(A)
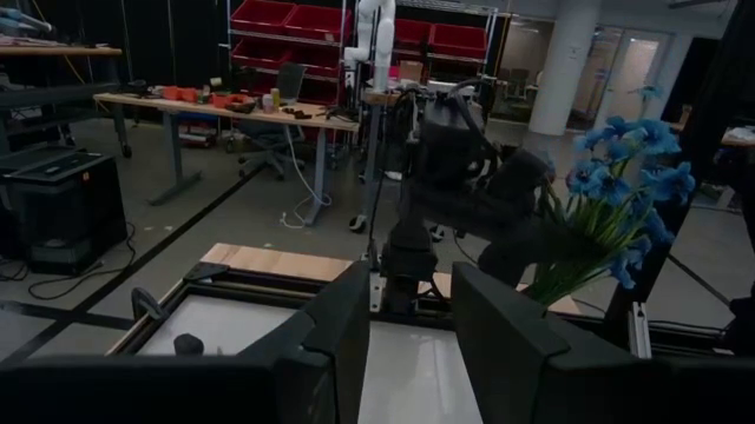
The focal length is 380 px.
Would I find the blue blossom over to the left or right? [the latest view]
right
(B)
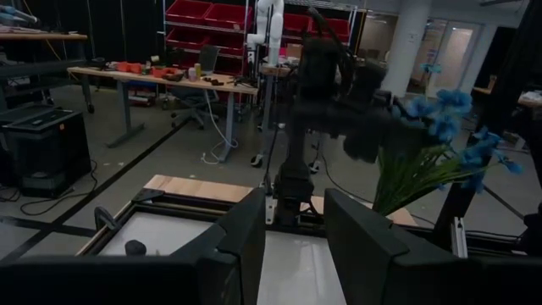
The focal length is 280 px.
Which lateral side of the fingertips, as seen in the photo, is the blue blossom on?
right
